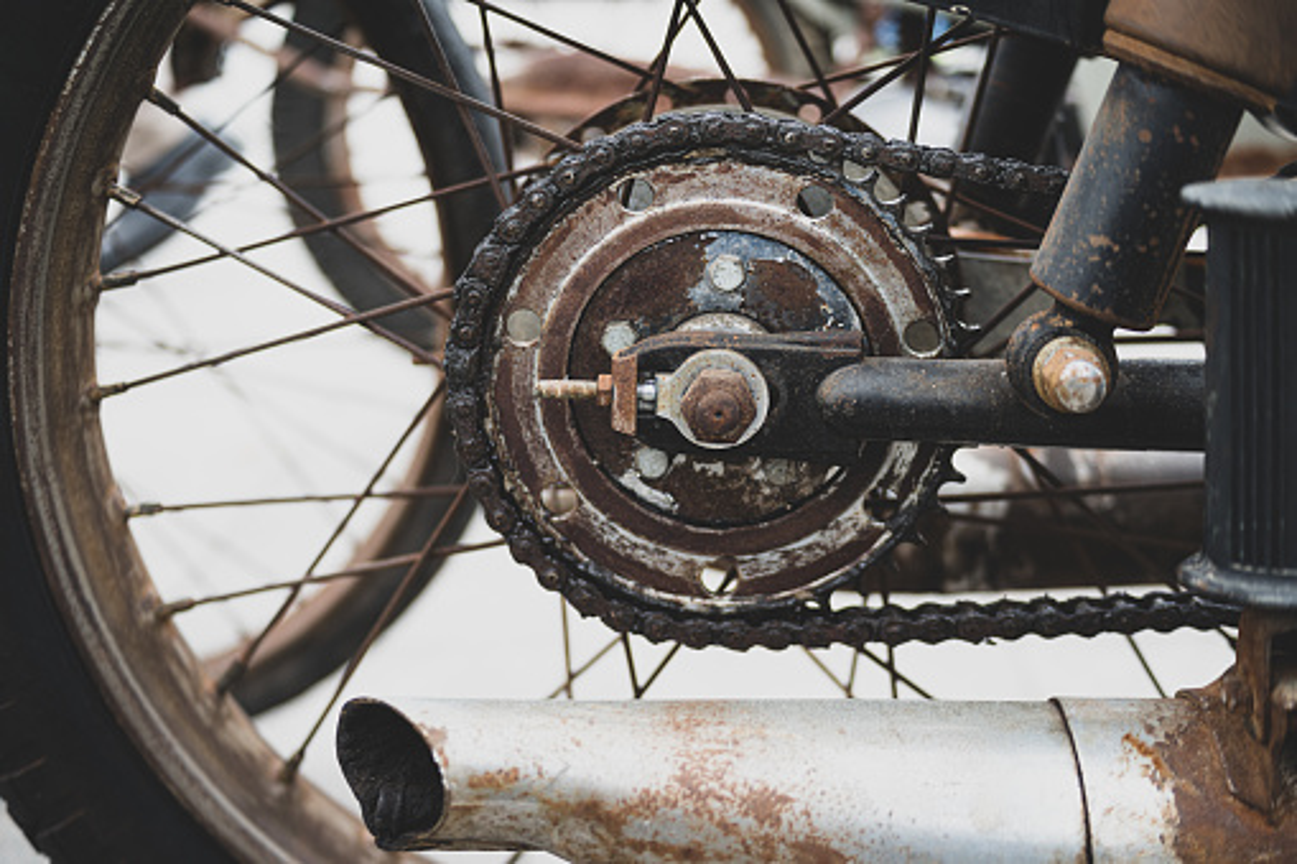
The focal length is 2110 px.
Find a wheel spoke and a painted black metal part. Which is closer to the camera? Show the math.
Wheel spoke: pixel (304, 233), depth ≈ 80.2 cm
Painted black metal part: pixel (921, 398), depth ≈ 70.9 cm
Depths: 70.9 < 80.2
Answer: painted black metal part
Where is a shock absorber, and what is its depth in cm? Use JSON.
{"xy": [1117, 233], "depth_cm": 66.6}
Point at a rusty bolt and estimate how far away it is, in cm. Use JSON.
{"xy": [719, 406], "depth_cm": 71.1}
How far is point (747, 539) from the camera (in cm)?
76.4
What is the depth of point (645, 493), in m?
0.761
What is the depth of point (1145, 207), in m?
0.664
